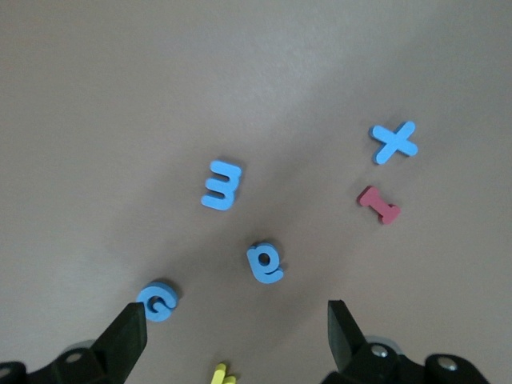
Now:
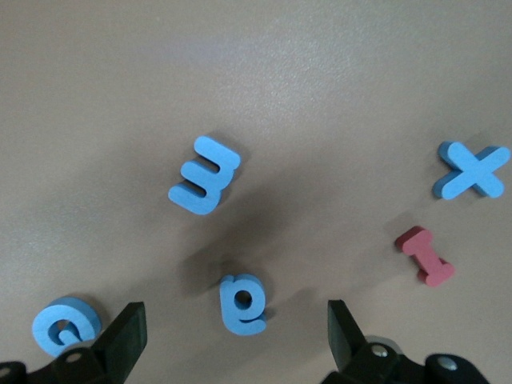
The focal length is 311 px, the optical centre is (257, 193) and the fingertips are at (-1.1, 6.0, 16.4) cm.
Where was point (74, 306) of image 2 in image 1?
[159, 286]
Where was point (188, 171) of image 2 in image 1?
[210, 184]
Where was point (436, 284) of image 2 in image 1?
[390, 221]
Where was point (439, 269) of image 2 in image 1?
[389, 211]
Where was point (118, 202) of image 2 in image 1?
[170, 214]
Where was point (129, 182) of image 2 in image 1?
[174, 199]
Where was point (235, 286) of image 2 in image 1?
[257, 251]
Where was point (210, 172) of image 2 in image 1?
[224, 182]
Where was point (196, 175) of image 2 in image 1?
[216, 186]
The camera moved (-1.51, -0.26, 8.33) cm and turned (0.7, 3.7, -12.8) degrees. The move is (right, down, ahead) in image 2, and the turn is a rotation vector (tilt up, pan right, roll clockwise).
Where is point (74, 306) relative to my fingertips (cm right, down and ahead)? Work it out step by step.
Same point in image 1: (159, 286)
Lens distortion: small
With the camera's turn undone = (159, 286) rotated by (-0.7, -3.7, 12.8) degrees = (117, 265)
Shift in x = 117 - 74 = 43 px
Pixels from centre = 117 - 257 = -140 px
Depth = (focal length · move right - pixels from centre · move ahead) / shift = (311 · (-1.51) - (-140) · 8.33) / 43 = (-469.61 - (-1166.2)) / 43 = 696.59 / 43 = 16.2 cm
Right of the camera = (x - centre x) · depth / focal length = (74 - 257) · 16.2 / 311 = -9.5 cm
Down from the camera = (y - centre y) · depth / focal length = (306 - 193) · 16.2 / 311 = 5.9 cm
Offset = (right, down, depth) - fingertips = (-9.5, 5.9, 16.2) - (-1.1, 6.0, 16.4) = (-8.4, -0.1, -0.2) cm
Would closing now pinch that exact spot? no
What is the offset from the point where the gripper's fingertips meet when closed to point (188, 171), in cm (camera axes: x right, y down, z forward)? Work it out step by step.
Same point in image 1: (210, 184)
Lens distortion: small
With the camera's turn undone = (210, 184) rotated by (-0.7, -3.7, 12.8) degrees = (192, 175)
Shift in x = 192 - 188 = 4 px, too small to triangulate
Depth by eye ≈ 15.0 cm
Right of the camera = (x - centre x) · depth / focal length = (188 - 257) · 15.0 / 311 = -3.3 cm
Down from the camera = (y - centre y) · depth / focal length = (171 - 193) · 15.0 / 311 = -1.1 cm
Offset = (right, down, depth) - fingertips = (-3.3, -1.1, 15.0) - (-1.1, 6.0, 16.4) = (-2.2, -7.1, -1.4) cm
Would closing now pinch that exact spot? no
